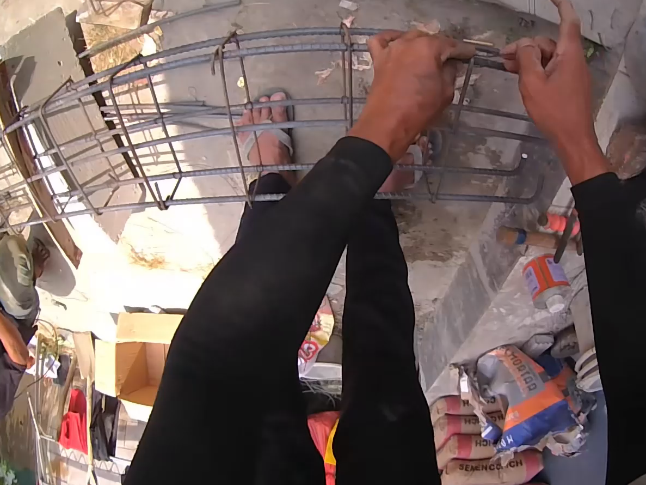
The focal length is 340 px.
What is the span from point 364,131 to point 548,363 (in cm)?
102.4

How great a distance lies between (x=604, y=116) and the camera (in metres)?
0.364

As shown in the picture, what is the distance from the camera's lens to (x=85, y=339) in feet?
4.675

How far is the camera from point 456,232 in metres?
0.886

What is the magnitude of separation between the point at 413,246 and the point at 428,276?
0.182 meters

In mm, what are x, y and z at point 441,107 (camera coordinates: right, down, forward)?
(106, -131, 285)

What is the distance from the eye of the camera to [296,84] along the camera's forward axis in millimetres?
609

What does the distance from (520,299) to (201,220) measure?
901 mm

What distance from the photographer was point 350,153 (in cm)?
27.2

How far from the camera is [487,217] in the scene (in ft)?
2.614

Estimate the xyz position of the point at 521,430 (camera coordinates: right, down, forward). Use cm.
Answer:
(57.0, 54.5, 73.7)

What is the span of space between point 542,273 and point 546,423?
51.2cm

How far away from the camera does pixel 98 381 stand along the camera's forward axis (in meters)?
1.115

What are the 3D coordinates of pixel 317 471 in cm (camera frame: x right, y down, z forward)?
(-2.3, 35.6, 44.0)

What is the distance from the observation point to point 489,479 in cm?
104.7

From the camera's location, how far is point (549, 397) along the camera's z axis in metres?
0.758

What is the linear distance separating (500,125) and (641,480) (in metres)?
0.678
